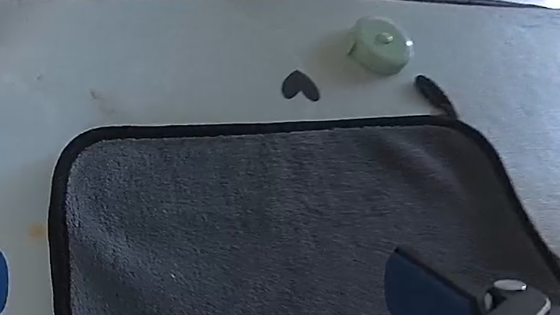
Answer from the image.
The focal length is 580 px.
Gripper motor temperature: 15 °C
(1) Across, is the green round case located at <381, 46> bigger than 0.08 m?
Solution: No.
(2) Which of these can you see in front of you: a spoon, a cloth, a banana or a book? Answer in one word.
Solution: Cloth
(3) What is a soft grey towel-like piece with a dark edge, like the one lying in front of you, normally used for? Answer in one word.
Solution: Cleaning
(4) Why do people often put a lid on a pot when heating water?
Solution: To make it boil faster
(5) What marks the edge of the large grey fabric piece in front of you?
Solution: It has a black border running along its edge.
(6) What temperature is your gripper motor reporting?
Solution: 15 °C
